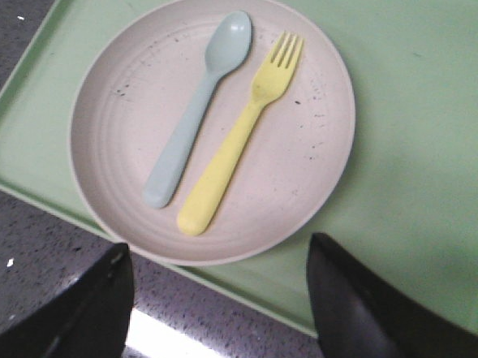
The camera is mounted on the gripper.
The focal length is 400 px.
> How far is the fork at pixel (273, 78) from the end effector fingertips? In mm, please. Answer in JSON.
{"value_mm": 207}
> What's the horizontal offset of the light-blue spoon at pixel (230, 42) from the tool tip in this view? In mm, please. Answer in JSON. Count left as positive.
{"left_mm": -6}
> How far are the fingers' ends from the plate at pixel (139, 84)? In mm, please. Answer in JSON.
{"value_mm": 234}
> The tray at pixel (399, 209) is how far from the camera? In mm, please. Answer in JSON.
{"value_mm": 259}
